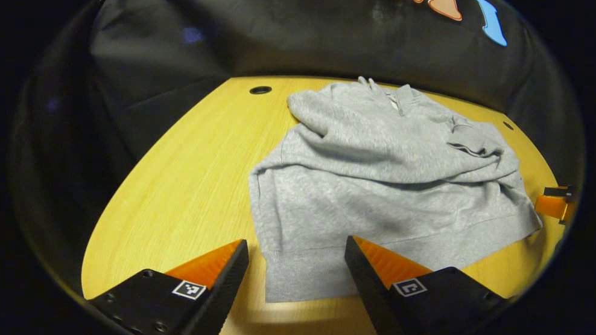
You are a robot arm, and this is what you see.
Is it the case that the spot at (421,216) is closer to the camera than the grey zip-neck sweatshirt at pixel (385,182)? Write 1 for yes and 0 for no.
1

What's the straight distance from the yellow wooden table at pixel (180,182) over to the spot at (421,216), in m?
0.277 m

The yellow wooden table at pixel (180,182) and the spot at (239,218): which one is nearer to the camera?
the spot at (239,218)

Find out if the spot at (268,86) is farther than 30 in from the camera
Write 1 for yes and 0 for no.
0

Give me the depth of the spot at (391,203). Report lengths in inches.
6.8 in

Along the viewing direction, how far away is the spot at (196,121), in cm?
32.6 cm

